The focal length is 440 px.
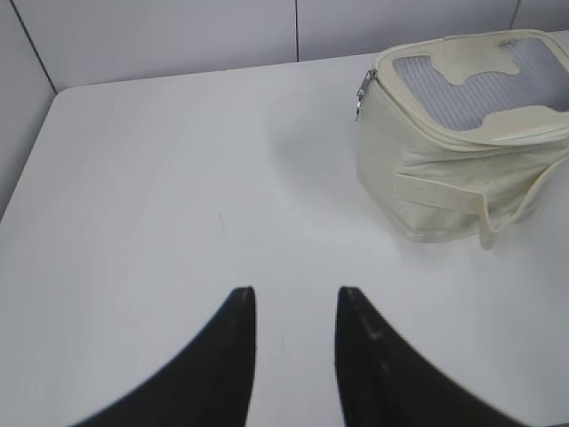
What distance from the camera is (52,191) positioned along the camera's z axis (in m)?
0.52

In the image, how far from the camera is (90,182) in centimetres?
52.8

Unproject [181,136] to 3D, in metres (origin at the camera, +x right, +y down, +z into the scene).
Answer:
(-0.137, -0.083, 0.583)

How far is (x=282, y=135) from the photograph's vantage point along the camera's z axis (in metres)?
0.57

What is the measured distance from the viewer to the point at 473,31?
2.443ft

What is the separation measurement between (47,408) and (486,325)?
36.5 centimetres

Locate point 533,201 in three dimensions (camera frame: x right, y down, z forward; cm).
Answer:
(24.0, 0.2, 42.4)

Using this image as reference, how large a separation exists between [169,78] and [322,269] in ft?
1.40

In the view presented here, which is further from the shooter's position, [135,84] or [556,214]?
[135,84]

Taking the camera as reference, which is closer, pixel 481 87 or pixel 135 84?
pixel 481 87

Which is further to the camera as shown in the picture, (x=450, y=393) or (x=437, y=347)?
(x=437, y=347)

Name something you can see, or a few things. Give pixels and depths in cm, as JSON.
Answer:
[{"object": "bag", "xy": [462, 143], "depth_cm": 34.8}]

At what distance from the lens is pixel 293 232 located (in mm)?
459

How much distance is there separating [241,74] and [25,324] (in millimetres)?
453

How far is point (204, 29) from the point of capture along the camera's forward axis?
0.67m

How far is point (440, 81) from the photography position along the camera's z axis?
397 mm

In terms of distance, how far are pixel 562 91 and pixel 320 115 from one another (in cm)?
29.3

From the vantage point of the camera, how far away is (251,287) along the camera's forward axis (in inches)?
16.12
